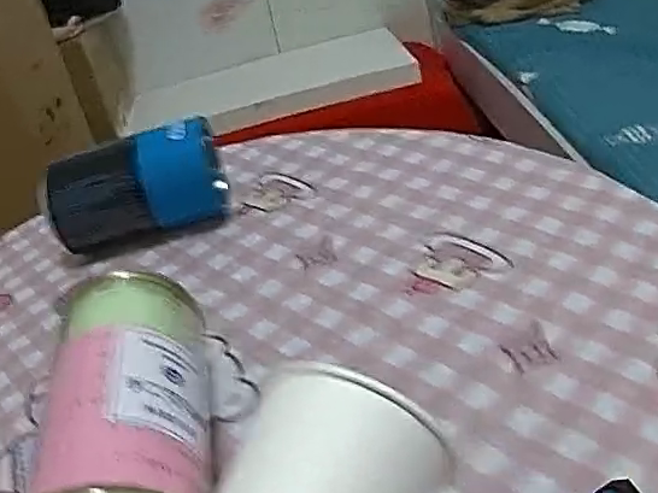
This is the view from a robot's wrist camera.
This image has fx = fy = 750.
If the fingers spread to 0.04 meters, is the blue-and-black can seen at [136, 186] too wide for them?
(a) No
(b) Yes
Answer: b
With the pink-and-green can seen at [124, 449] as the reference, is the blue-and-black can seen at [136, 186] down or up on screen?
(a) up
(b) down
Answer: a
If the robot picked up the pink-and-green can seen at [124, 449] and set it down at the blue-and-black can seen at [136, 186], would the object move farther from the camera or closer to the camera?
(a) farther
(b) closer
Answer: a
